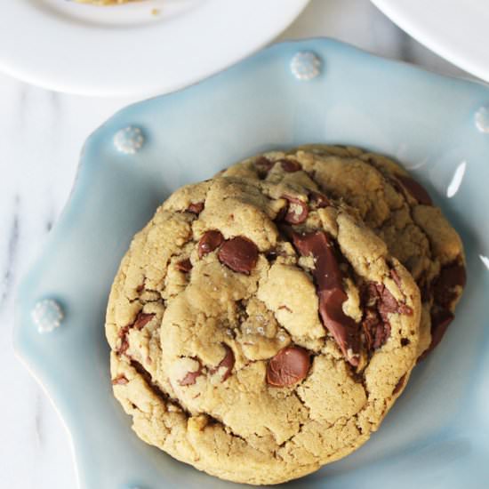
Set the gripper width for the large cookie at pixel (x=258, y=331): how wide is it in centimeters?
About 9.2 cm, judging by the image.
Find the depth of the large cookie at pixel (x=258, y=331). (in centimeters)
About 36.2 cm.
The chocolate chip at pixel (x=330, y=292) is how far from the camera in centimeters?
Estimated at 35.4 cm.
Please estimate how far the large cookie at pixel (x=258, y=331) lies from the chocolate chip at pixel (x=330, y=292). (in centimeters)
Around 2.5 cm, point to point.
